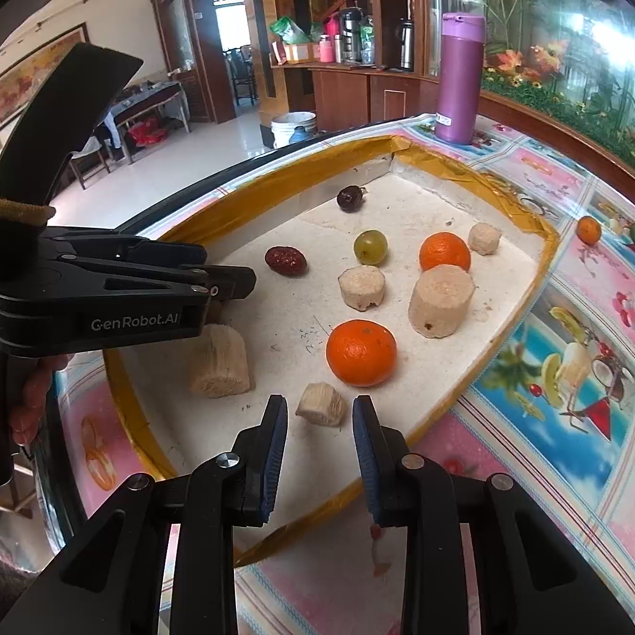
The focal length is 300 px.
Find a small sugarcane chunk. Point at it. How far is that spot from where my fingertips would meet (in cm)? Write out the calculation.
Where the fingertips would meet: pixel (318, 408), depth: about 12.9 cm
Small sugarcane chunk: pixel (322, 405), depth: about 12.9 cm
Forward = object depth - fingertip depth = 12.9 - 12.9 = 0.0 cm
Right of the fingertips: about 0.2 cm
Down from the fingertips: about -0.2 cm
Distance = sqrt(forward^2 + right^2 + down^2) = sqrt(0.0^2 + 0.2^2 + (-0.2)^2) = 0.3 cm
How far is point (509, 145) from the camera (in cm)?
34.3
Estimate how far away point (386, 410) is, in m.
0.15
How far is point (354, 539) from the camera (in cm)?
11.1
